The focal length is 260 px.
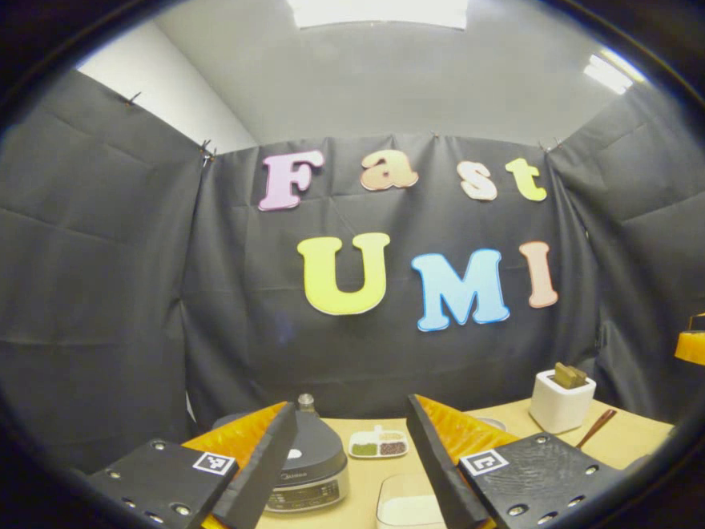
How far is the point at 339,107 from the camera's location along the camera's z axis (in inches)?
85.74

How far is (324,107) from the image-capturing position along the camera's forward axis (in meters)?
2.181

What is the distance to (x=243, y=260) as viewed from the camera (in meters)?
0.963

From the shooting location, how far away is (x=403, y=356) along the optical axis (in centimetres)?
84.8

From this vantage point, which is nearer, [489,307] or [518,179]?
[489,307]

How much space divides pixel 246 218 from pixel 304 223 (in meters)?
0.269

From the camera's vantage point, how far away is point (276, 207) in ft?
3.388

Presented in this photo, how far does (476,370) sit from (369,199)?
2.889 ft

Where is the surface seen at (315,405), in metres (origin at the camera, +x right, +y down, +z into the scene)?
(-0.140, 0.594, 0.815)

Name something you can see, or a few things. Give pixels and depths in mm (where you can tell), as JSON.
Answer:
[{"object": "white rice dish", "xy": [411, 515]}, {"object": "dark rice cooker", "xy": [312, 466], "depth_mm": 234}]

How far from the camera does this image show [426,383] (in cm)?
81.4

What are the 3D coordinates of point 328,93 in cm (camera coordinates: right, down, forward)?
(-23.8, -191.2, 197.5)

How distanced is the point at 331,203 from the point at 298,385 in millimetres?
826

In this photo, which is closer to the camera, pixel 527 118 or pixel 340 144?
pixel 340 144

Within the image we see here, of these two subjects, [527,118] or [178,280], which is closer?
[178,280]

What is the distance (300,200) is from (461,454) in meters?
1.083

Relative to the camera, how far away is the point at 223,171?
112.3cm

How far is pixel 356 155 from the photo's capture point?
110.6cm
